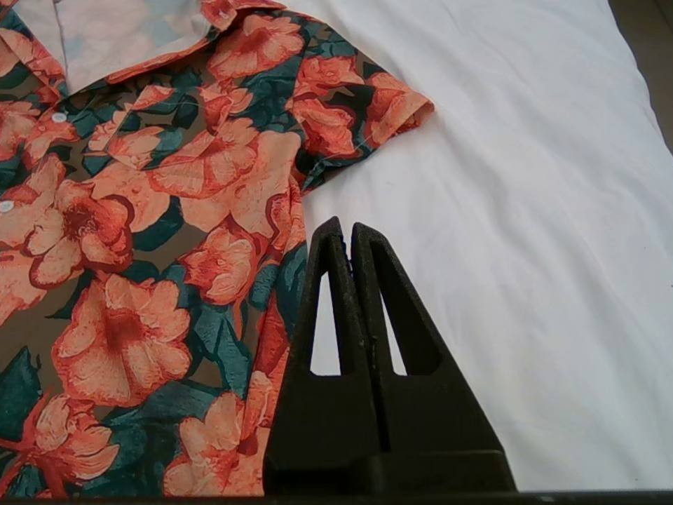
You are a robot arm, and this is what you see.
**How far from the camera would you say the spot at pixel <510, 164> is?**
0.392 m from the camera.

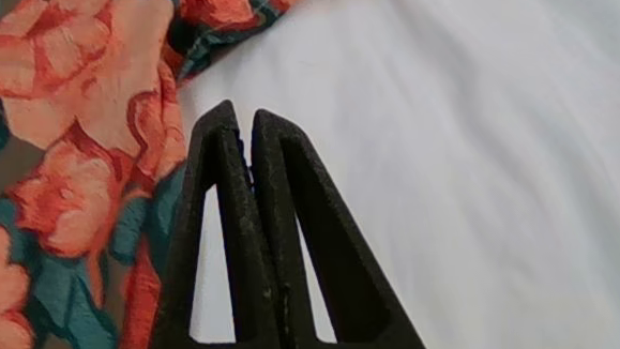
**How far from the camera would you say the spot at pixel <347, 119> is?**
0.387 m from the camera.

